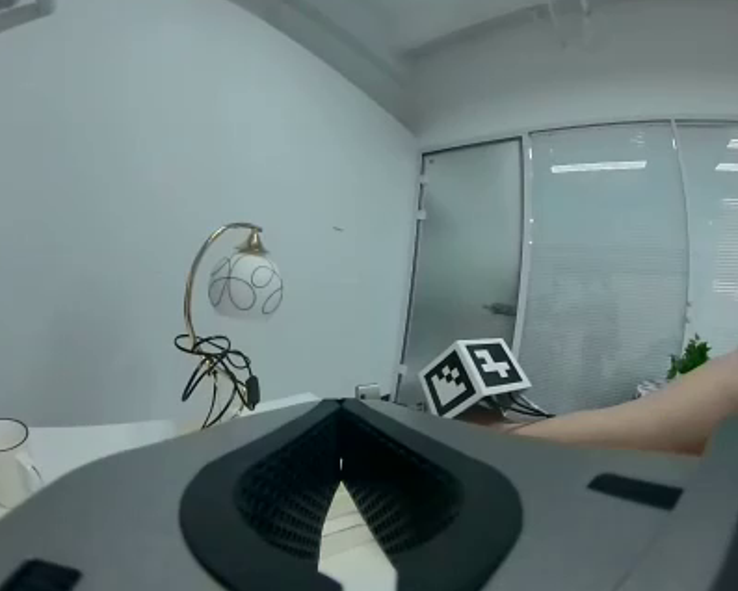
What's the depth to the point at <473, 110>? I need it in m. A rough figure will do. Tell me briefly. The depth is 2.1 metres.
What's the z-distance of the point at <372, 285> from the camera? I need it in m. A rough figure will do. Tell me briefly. That's 2.1 metres.
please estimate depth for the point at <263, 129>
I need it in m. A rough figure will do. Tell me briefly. Roughly 1.2 metres.
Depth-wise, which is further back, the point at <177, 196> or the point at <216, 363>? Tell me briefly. The point at <177, 196> lies farther out.
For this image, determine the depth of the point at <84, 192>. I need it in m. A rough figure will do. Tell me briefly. Maybe 0.7 metres.
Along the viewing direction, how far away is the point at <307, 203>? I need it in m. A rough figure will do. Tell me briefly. Close to 1.5 metres.
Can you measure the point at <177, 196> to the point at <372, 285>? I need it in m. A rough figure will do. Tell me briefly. It's about 1.4 metres.
